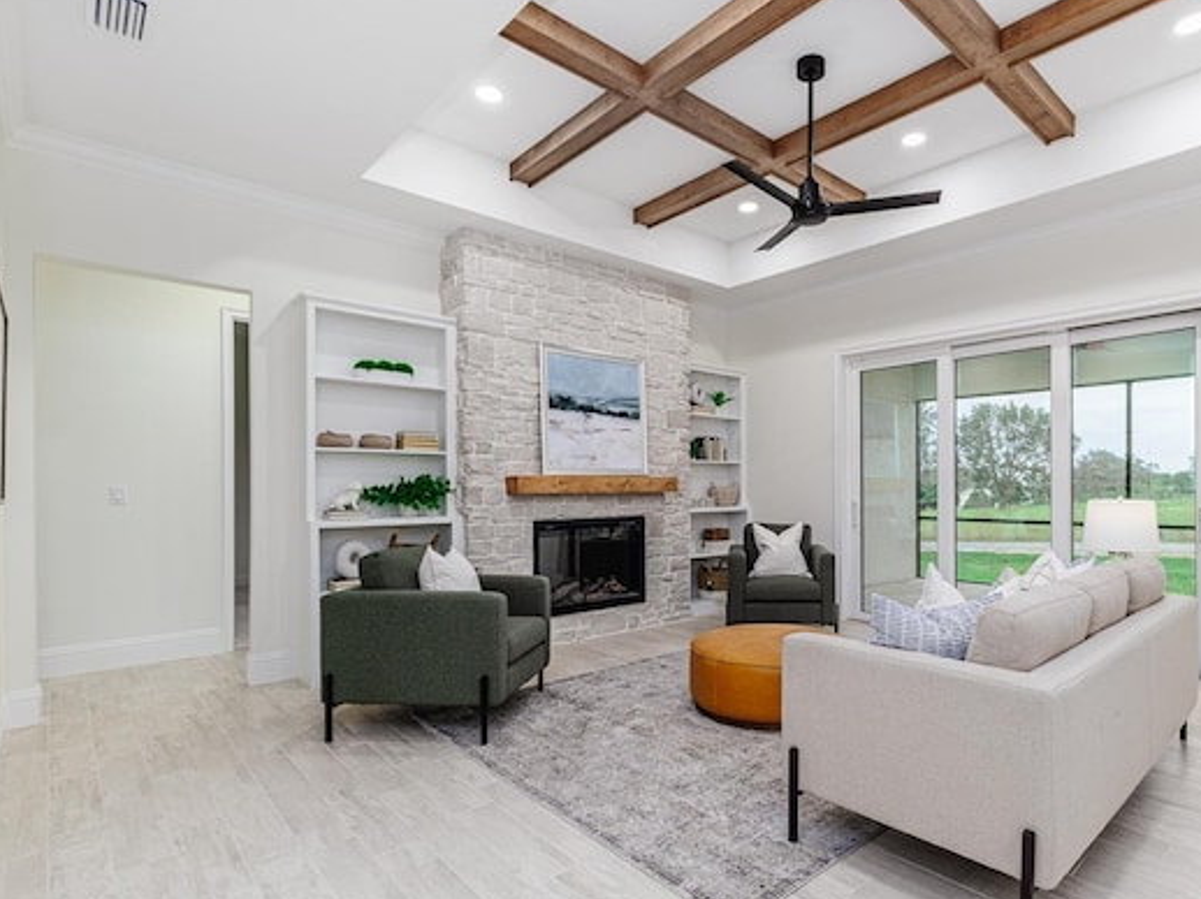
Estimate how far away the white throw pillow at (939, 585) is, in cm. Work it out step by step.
Endpoints: (917, 598), (965, 598)
True size ≈ 16.9 cm
Size in pixels = 965 - 917 = 48 px
Focal length ≈ 710 px
Depth = focal length × true size / size in pixels = 710 × 16.9 / 48 = 250.0 cm
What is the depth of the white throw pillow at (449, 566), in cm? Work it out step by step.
Endpoints: (417, 575), (478, 575)
True size ≈ 31.1 cm
Size in pixels = 478 - 417 = 61 px
Depth = focal length × true size / size in pixels = 710 × 31.1 / 61 = 362.0 cm
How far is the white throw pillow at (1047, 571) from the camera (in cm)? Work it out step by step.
Endpoints: (1022, 588), (1057, 554)
True size ≈ 19.2 cm
Size in pixels = √((1057 - 1022)² + (588 - 554)²) = 49 px
Depth = focal length × true size / size in pixels = 710 × 19.2 / 49 = 278.2 cm
